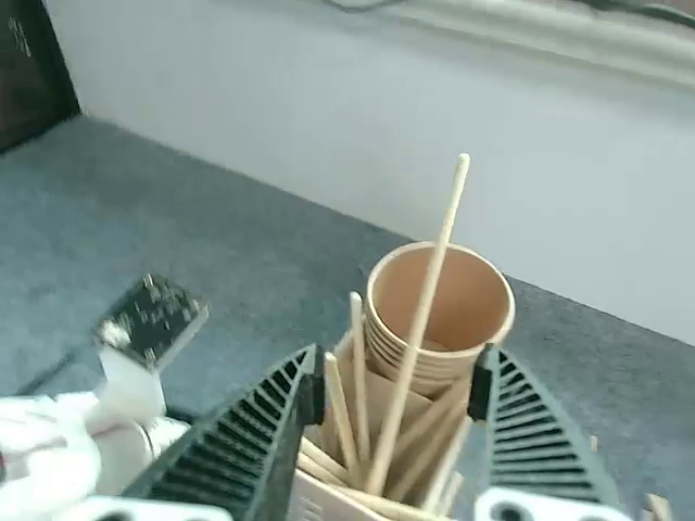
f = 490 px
is pixel [573, 442] behind pixel [66, 373] depth-wise
Yes or no?
Answer: No
Is pixel [374, 154] more distant from the camera than 70 cm? Yes or no?
Answer: No
How far is pixel [374, 154] away from pixel [392, 105] (cm)?
Answer: Best guess: 6.0 cm.
I want the one farther from the camera, pixel [641, 505] or pixel [154, 486].
Answer: Pixel [641, 505].
